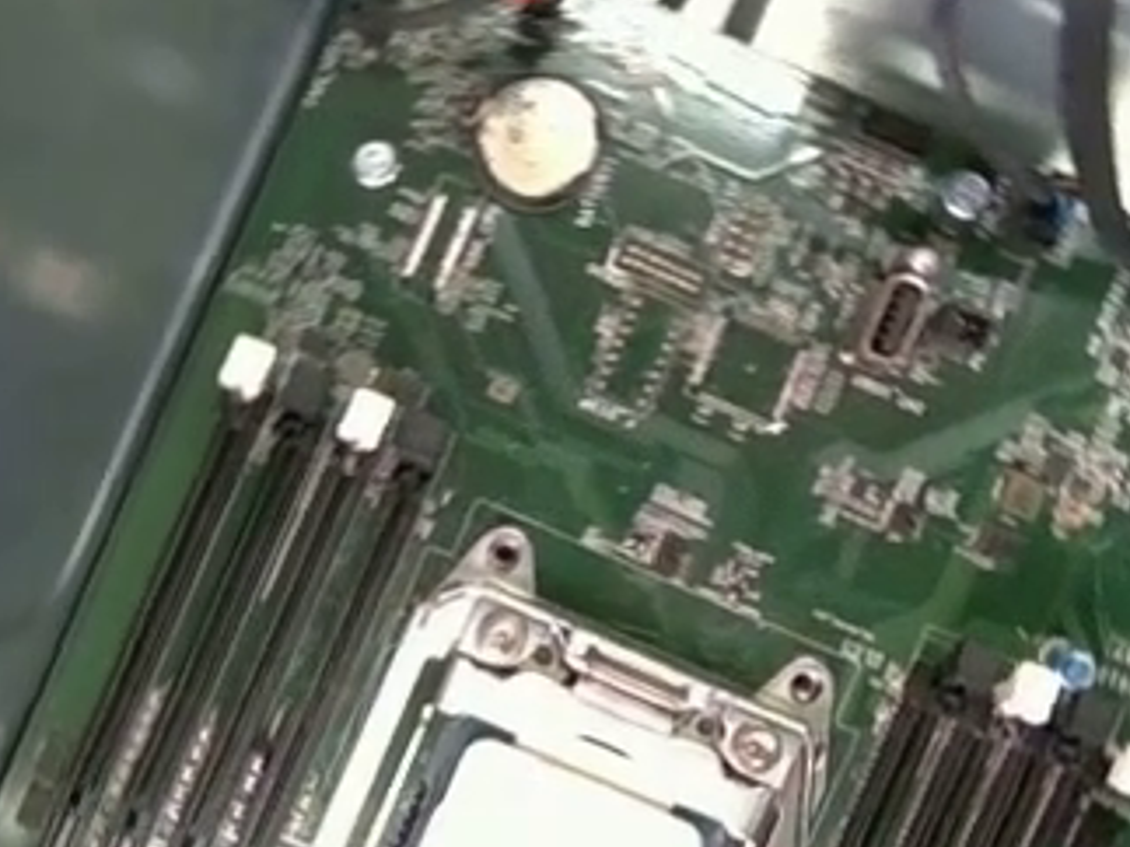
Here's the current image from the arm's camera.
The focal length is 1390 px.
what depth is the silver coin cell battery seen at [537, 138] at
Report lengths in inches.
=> 9.1
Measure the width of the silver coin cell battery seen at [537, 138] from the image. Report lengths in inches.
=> 0.8
